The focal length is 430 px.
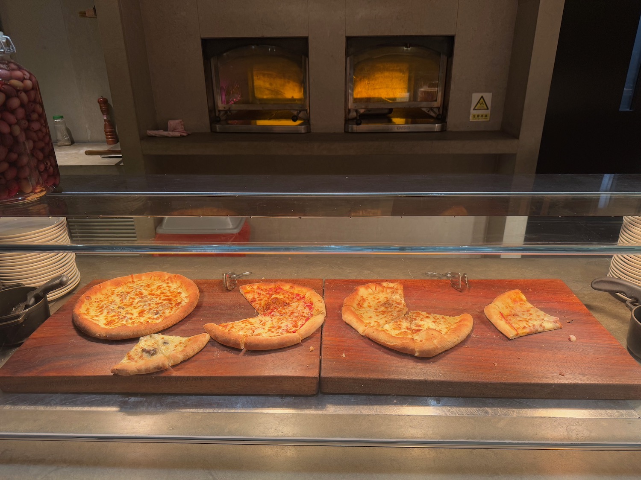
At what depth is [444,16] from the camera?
13.0 ft

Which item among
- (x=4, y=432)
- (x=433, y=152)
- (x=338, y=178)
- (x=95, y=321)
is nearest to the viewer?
(x=4, y=432)

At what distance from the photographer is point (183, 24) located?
406cm

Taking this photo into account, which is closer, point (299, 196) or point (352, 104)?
point (299, 196)

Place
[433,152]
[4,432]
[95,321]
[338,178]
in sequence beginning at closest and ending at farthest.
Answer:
[4,432] < [95,321] < [338,178] < [433,152]

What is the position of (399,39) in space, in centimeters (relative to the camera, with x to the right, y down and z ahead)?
(75, -190, 410)

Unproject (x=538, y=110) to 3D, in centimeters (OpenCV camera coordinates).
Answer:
(195, -116, 387)

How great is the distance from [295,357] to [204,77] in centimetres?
372

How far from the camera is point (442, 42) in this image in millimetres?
4117

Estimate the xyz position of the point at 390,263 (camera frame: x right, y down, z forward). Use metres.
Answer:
(0.27, 0.09, 1.66)

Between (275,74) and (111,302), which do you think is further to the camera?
(275,74)

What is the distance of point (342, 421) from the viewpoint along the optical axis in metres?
1.16

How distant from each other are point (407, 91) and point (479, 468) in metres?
3.80

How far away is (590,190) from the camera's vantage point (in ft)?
4.70

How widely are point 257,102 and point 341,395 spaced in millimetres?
3670

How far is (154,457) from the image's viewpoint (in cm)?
113

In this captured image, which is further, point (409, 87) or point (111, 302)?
point (409, 87)

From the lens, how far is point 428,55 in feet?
13.7

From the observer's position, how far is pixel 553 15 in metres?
3.58

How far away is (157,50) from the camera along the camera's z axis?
13.6 ft

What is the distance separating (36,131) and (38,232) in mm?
312

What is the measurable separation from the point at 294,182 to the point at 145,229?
23.2 inches

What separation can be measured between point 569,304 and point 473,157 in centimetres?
333
